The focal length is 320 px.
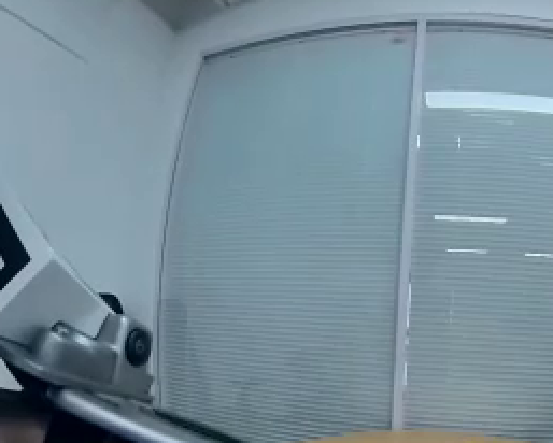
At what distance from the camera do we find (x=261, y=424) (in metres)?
1.18

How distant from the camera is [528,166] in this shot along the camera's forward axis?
0.95m

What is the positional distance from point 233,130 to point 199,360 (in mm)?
1027

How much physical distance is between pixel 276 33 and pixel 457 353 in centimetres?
169.5

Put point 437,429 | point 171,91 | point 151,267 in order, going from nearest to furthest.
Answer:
point 437,429, point 151,267, point 171,91

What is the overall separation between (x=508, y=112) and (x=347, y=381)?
3.924ft

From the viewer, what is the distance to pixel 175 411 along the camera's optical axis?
1.41 meters

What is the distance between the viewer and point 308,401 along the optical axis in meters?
1.10

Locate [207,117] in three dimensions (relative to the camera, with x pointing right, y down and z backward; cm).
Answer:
(-34.6, -50.9, -173.6)

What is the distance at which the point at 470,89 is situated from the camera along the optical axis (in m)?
1.15

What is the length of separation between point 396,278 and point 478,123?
67.6cm

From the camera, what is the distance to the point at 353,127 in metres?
1.32

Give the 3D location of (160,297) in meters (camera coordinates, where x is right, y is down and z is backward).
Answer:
(-0.550, 0.327, -1.573)

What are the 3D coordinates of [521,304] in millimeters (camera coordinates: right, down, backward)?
(785, 237, -829)

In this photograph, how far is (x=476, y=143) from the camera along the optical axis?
1071 millimetres

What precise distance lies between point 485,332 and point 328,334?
56.8 centimetres

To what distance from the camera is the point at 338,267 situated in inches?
46.65

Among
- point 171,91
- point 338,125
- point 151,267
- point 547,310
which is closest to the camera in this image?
point 547,310

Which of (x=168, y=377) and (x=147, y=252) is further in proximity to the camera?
(x=147, y=252)

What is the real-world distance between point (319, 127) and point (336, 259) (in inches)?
22.14

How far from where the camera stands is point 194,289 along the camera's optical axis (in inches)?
58.64

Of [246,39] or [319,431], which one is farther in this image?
[246,39]

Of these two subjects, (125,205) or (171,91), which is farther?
(171,91)
